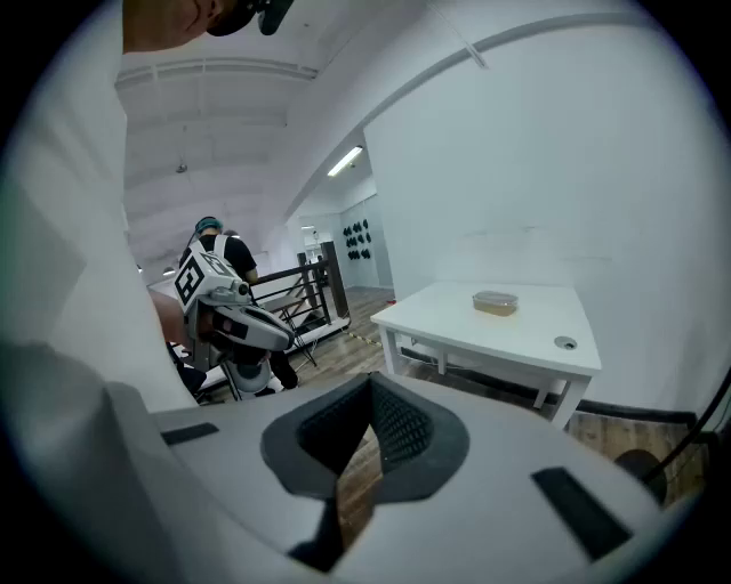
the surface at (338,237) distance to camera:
4.679 m
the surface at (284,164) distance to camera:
2.434 m
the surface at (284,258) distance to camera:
4.281 m
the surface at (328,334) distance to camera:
2.194 m
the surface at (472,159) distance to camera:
0.691 m
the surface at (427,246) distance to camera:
1.087 m
